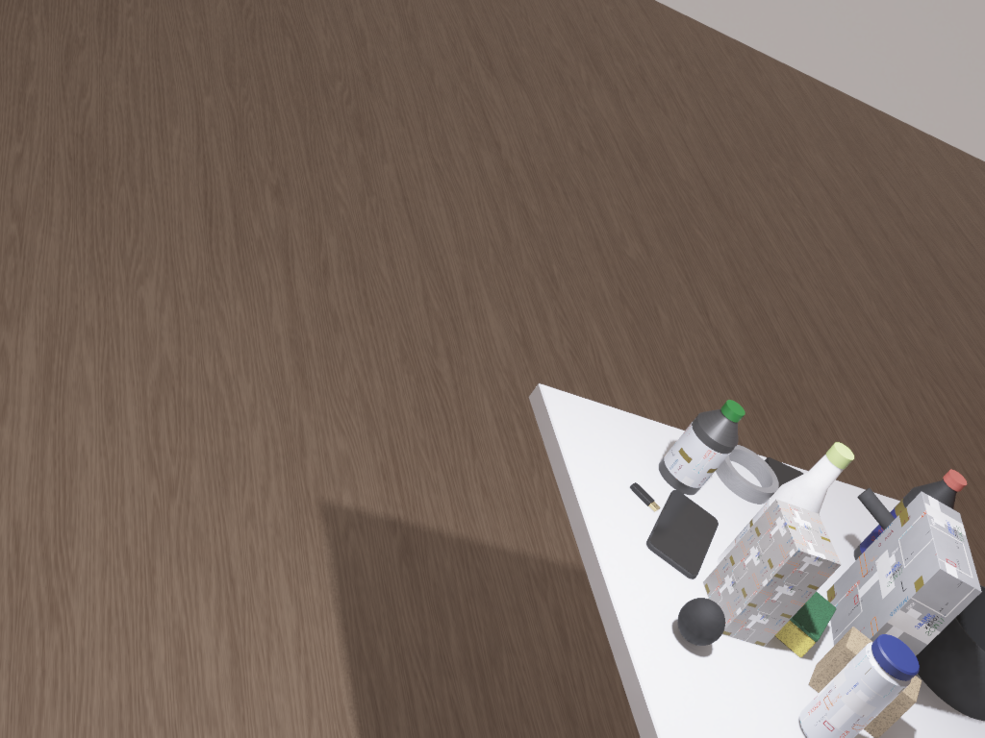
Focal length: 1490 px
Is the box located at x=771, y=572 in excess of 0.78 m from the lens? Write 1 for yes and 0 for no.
1
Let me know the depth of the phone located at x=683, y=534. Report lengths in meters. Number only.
1.95
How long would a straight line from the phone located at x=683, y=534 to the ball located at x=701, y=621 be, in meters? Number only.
0.21
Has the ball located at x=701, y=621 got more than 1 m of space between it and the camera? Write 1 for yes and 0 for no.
1
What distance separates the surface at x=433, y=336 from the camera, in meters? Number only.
3.37
